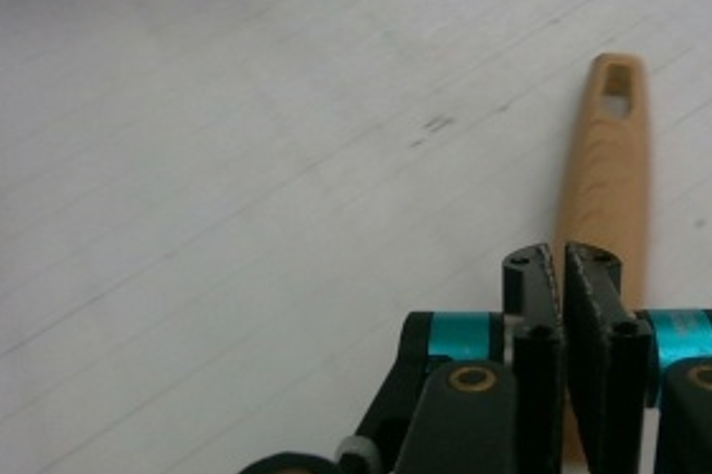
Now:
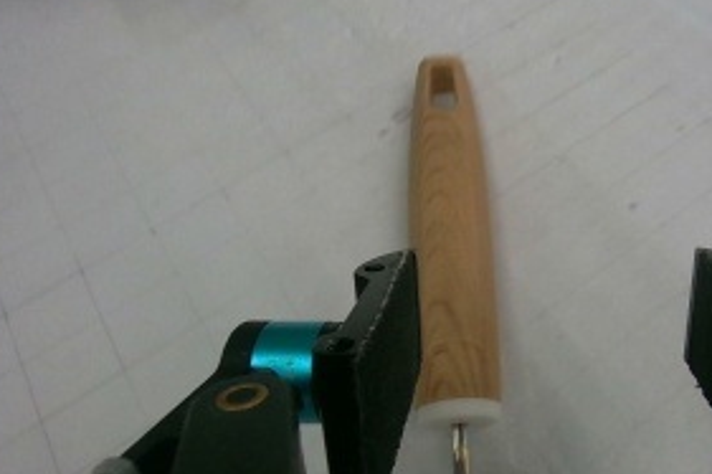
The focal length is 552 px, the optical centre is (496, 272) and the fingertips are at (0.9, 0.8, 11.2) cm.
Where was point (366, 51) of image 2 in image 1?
[397, 55]
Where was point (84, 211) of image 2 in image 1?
[99, 235]
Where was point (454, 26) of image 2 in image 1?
[494, 24]
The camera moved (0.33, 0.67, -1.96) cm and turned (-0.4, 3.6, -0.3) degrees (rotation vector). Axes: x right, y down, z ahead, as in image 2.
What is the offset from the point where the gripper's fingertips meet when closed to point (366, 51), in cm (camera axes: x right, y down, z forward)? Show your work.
In image 1: (397, 55)
Lens distortion: small
Corrected for the turn = (397, 55) rotated by (0.4, -3.6, 0.3) degrees = (362, 47)
Shift in x = 362 - 366 = -4 px, too small to triangulate
Depth by eye ~ 20.7 cm
Right of the camera = (x - centre x) * depth / focal length = (366 - 496) * 20.7 / 552 = -4.9 cm
Down from the camera = (y - centre y) * depth / focal length = (51 - 272) * 20.7 / 552 = -8.3 cm
Offset = (right, down, depth) - fingertips = (-4.9, -8.3, 20.7) - (0.9, 0.8, 11.2) = (-5.8, -9.1, 9.5) cm
Between the fingers? no
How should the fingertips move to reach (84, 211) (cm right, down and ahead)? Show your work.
In image 1: (99, 235)
Lens distortion: small
Corrected for the turn = (99, 235) rotated by (0.4, -3.6, 0.3) degrees = (44, 227)
Shift in x = 44 - 84 = -40 px
Pixels from centre = 44 - 496 = -452 px
Depth = (focal length * move right - pixels from centre * move ahead) / shift = (552 * 0.33 - (-452) * (-1.96)) / (-40) = (182.16 - 885.92) / (-40) = -703.76 / (-40) = 17.6 cm
Right of the camera ~ -13.3 cm
Down from the camera ~ -2.0 cm
Offset = (right, down, depth) - fingertips = (-13.3, -2.0, 17.6) - (0.9, 0.8, 11.2) = (-14.2, -2.8, 6.4) cm
Between the fingers? no
